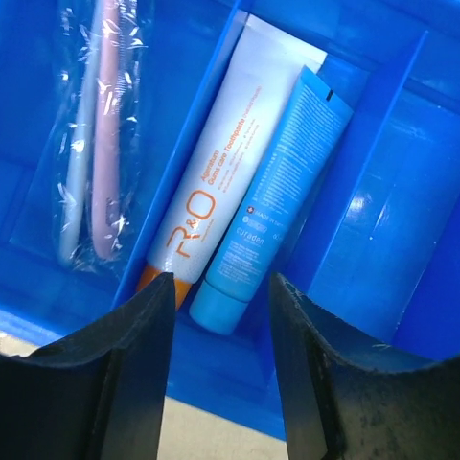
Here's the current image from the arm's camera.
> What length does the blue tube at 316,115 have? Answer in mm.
148 millimetres.
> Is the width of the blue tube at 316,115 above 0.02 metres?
Yep.
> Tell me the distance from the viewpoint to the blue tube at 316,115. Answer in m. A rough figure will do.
0.21 metres.
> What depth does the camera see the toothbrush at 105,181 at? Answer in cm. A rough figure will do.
19 centimetres.
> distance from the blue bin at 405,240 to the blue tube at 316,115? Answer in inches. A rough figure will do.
4 inches.
